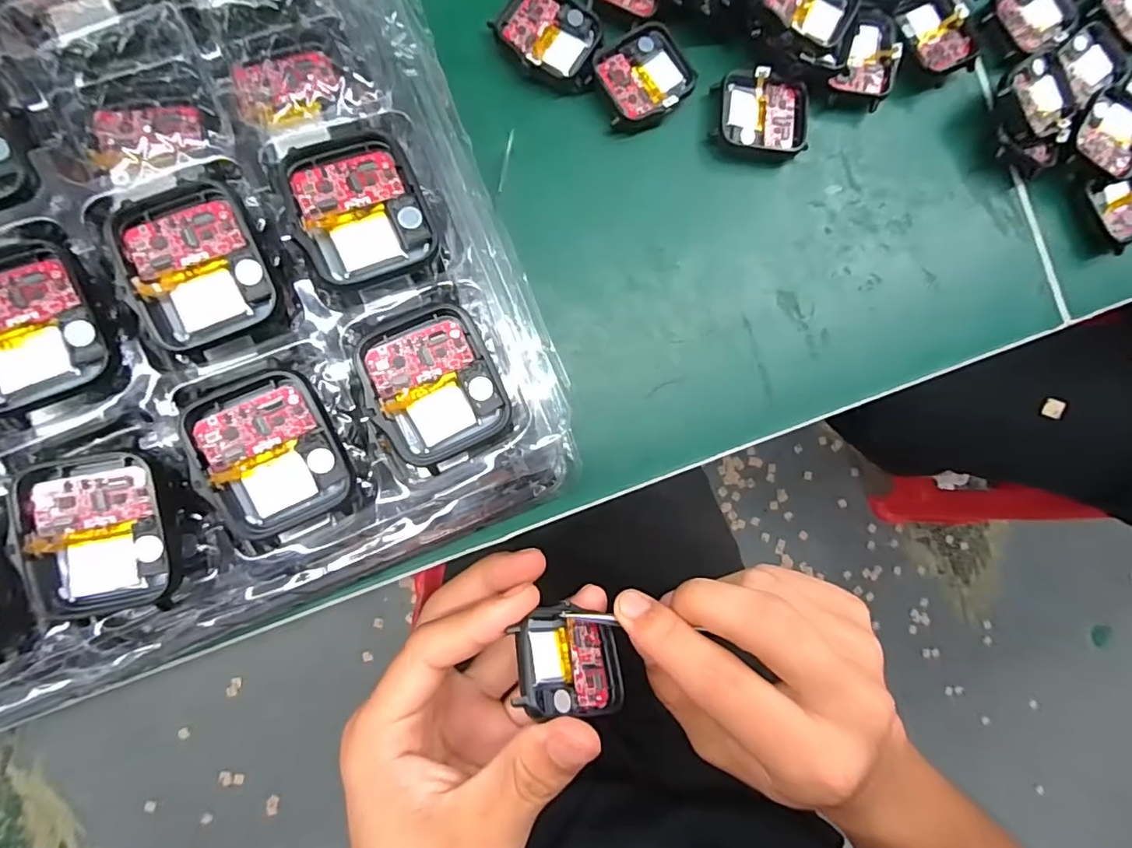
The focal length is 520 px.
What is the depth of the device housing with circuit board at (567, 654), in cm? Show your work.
Endpoints: (567, 603), (567, 716)
Real size ≈ 4.1 cm
Size in the image = 716 - 603 = 113 px
Depth = focal length * real size / size in the image = 520 * 4.1 / 113 = 18.9 cm
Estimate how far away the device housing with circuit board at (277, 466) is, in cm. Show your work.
Endpoints: (232, 382), (296, 525)
Real size ≈ 4.5 cm
Size in the image = sqrt((296 - 232)^2 + (525 - 382)^2) = 157 px
Depth = focal length * real size / size in the image = 520 * 4.5 / 157 = 14.9 cm
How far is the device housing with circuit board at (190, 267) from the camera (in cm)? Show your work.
Endpoints: (162, 193), (222, 339)
Real size ≈ 4.5 cm
Size in the image = sqrt((222 - 162)^2 + (339 - 193)^2) = 158 px
Depth = focal length * real size / size in the image = 520 * 4.5 / 158 = 14.8 cm
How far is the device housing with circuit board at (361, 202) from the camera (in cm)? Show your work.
Endpoints: (328, 141), (367, 282)
Real size ≈ 4.4 cm
Size in the image = sqrt((367 - 328)^2 + (282 - 141)^2) = 146 px
Depth = focal length * real size / size in the image = 520 * 4.4 / 146 = 15.7 cm
